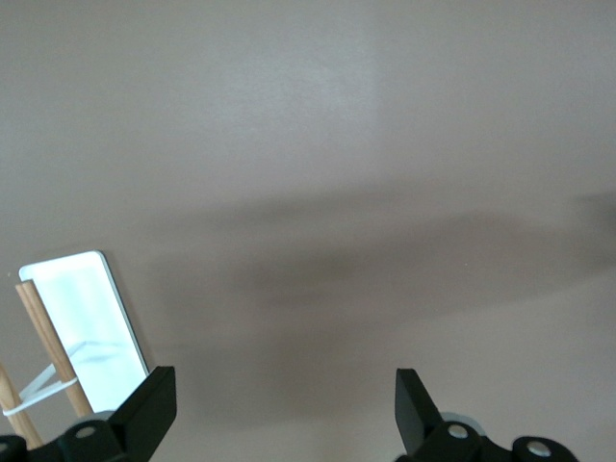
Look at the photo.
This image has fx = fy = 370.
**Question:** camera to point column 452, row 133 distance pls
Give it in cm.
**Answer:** 44.0 cm

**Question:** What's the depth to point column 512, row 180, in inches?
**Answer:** 18.0 in

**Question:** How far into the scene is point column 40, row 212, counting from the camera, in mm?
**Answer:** 452 mm

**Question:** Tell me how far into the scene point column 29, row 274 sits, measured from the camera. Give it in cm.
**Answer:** 47.0 cm

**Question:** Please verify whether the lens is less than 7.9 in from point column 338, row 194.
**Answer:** No

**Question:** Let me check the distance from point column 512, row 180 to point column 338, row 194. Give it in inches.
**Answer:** 8.5 in

